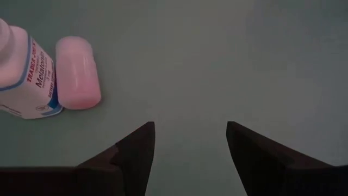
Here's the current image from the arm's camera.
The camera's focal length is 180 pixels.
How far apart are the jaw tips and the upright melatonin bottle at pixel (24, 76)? 11.6 cm.
